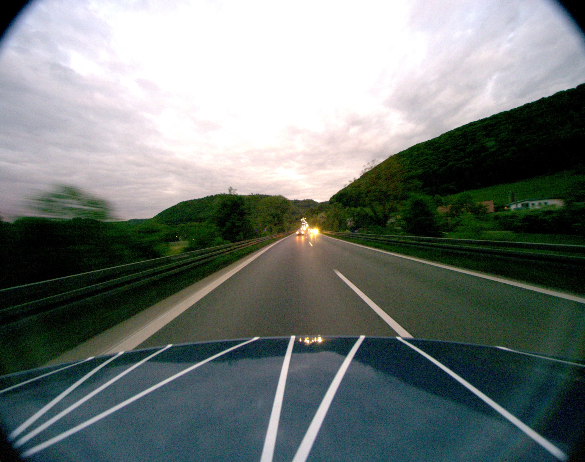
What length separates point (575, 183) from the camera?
44.4m

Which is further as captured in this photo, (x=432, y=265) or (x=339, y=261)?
(x=339, y=261)

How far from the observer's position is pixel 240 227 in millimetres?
35291

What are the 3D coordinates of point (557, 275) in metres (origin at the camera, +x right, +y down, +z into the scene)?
(6.21, 0.99, 4.83)

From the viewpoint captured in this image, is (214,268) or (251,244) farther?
(251,244)

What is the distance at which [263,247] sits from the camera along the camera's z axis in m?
19.7

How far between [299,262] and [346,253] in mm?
4434

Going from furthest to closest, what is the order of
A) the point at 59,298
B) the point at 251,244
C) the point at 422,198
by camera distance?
the point at 422,198 → the point at 251,244 → the point at 59,298

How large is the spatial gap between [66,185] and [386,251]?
695 inches

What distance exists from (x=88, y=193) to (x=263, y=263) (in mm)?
9615

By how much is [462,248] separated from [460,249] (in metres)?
0.13

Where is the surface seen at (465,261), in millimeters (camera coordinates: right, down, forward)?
(6490, 1074, 7740)

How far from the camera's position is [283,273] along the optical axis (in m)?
7.98

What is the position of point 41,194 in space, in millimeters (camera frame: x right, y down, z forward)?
(-11359, -1736, 9243)

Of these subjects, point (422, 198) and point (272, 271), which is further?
point (422, 198)

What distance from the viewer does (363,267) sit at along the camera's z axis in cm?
863

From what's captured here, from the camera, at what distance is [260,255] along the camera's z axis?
13.7m

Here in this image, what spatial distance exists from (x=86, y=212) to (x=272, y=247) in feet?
43.7

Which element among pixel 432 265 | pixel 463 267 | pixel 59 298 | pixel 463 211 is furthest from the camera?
pixel 463 211

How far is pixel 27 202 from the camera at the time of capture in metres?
8.77

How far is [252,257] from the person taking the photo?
42.7 ft

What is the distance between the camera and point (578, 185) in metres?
44.2

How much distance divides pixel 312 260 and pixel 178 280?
6455mm
